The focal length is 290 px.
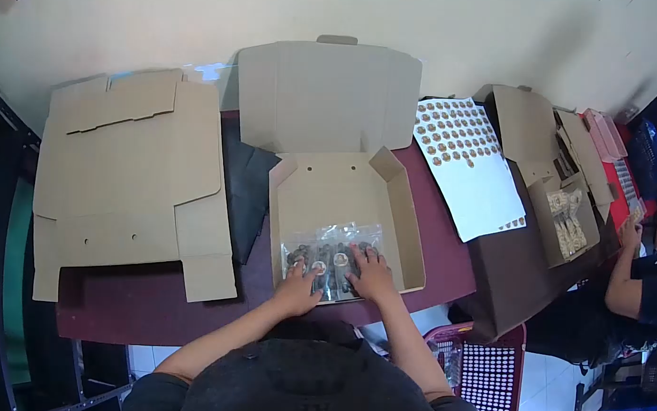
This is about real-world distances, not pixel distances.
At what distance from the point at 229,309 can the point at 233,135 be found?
42.6 centimetres

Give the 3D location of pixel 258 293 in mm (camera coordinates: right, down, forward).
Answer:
(-158, 205, 637)

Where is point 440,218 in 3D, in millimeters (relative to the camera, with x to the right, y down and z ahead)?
(307, 38, 754)

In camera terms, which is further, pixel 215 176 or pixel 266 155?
pixel 266 155

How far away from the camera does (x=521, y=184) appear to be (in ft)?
2.860

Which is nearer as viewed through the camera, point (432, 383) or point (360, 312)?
point (432, 383)

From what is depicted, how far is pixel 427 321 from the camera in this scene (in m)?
1.425

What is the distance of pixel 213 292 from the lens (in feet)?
1.528

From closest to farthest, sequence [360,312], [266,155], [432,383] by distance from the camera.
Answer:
[432,383]
[360,312]
[266,155]

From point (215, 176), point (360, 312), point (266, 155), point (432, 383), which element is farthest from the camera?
point (266, 155)

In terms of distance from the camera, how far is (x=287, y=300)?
1.620ft

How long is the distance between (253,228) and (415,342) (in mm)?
447

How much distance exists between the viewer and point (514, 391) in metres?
0.648

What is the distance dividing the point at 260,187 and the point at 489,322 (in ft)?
2.504

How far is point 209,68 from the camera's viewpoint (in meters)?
0.639

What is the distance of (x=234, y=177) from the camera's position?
2.272 feet

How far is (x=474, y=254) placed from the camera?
74.4cm

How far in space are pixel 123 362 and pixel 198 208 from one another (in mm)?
1114

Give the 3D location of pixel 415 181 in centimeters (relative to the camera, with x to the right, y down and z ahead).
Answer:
(24.9, -6.6, 80.7)

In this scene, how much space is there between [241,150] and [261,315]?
0.432 m

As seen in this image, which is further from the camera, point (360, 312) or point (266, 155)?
point (266, 155)

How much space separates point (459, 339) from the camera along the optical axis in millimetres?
991

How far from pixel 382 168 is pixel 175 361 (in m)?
0.654
